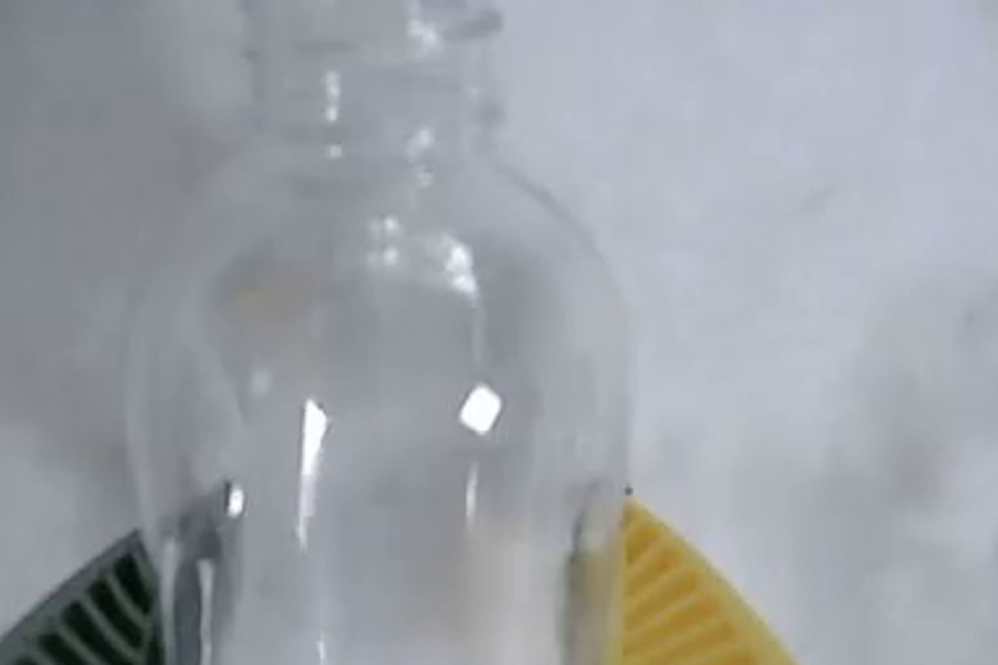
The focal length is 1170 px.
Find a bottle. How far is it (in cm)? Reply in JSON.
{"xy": [381, 361], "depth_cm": 13.6}
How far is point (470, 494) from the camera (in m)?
0.136
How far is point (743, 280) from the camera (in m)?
0.134
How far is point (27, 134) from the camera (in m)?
0.125
